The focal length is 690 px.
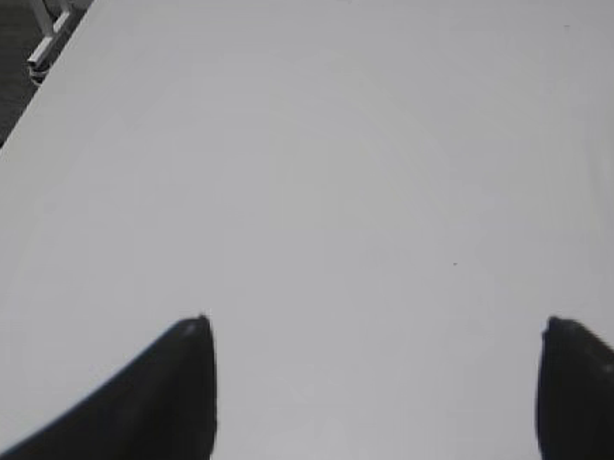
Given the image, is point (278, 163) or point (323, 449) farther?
point (278, 163)

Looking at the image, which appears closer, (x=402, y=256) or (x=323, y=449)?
(x=323, y=449)

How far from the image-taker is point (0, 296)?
43.7cm

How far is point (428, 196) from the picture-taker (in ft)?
1.56

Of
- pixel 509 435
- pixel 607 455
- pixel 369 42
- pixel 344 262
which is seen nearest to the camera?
pixel 607 455

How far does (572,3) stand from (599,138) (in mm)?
186

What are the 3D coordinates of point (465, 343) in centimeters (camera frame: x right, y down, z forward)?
(9.2, 6.6, 40.0)

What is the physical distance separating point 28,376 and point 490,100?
1.229ft

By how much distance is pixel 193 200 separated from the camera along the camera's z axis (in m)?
0.48

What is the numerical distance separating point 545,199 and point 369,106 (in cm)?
15.5

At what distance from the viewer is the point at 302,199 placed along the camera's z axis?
47.8cm

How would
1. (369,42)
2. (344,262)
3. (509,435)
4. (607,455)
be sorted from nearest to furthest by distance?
(607,455) → (509,435) → (344,262) → (369,42)

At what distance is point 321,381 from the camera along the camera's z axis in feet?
1.28

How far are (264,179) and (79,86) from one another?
7.32 inches

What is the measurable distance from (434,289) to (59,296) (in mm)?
226

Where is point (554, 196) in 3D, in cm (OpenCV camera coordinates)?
(17.1, -2.3, 47.0)

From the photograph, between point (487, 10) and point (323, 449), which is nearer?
point (323, 449)

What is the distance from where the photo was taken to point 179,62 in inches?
22.95

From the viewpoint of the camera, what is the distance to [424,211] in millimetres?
466

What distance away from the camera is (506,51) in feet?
1.90

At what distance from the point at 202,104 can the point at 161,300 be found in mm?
182

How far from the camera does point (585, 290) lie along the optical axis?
0.42m

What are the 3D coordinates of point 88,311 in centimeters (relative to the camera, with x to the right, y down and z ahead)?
(-12.9, 4.8, 42.8)
